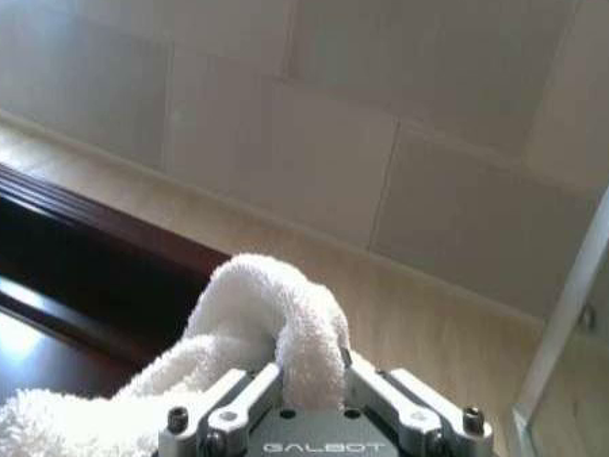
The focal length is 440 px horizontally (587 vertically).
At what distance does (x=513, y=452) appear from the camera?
0.79 m

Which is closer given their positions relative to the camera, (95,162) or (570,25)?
(570,25)

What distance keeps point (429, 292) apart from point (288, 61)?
0.54 m

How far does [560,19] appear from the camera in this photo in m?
0.89

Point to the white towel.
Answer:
(88, 446)

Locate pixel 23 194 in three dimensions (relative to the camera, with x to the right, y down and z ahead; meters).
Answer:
(-0.651, -0.060, 0.989)

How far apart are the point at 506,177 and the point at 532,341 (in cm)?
29.3

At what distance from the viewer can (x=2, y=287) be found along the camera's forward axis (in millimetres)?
940

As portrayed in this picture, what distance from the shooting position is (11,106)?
48.80 inches

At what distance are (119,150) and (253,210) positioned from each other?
15.79 inches

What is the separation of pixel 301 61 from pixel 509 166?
50.2 cm

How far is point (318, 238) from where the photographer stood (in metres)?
1.16

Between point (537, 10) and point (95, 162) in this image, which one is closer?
point (537, 10)

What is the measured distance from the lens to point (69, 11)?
110.7 cm

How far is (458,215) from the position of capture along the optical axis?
105.4 cm

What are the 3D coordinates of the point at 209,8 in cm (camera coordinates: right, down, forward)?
(-22.8, -39.2, 103.0)

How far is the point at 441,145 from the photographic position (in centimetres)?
101.3
